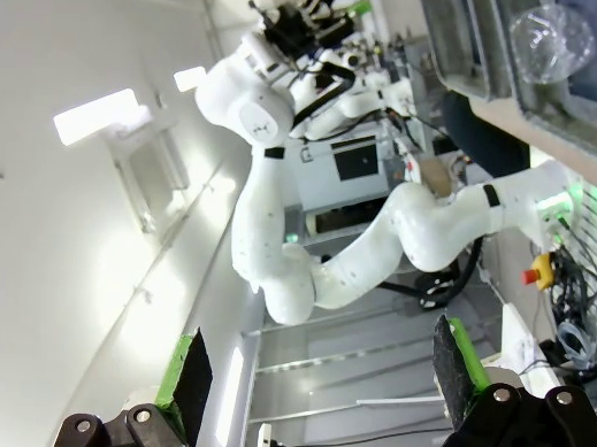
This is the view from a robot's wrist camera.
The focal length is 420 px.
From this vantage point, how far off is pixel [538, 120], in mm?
about 479 mm

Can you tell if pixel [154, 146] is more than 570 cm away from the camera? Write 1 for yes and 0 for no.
0

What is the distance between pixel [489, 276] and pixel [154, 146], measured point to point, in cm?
about 340.5 cm

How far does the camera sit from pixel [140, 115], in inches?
about 119.8 in

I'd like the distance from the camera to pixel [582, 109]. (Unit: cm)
about 44.5 cm

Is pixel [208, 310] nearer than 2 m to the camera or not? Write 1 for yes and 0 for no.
0

